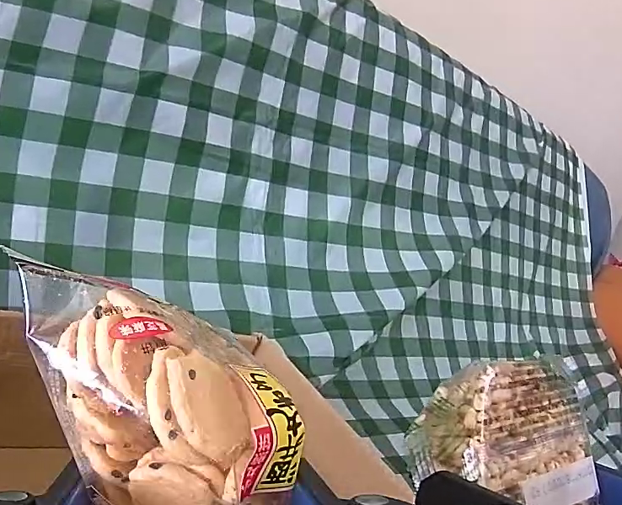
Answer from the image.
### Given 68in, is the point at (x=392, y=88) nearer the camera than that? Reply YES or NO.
YES

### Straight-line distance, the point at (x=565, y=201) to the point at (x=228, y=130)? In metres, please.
The point at (x=228, y=130) lies at a distance from the point at (x=565, y=201) of about 0.861m.

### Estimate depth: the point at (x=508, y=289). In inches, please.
The point at (x=508, y=289) is at a depth of 42.1in.

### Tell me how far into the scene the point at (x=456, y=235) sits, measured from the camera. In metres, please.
Seen from the camera, the point at (x=456, y=235) lies at a depth of 0.929m.

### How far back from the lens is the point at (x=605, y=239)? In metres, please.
The camera sees the point at (x=605, y=239) at a depth of 1.457m.

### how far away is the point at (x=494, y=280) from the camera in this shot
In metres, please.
The range from the camera to the point at (x=494, y=280) is 1.032m.

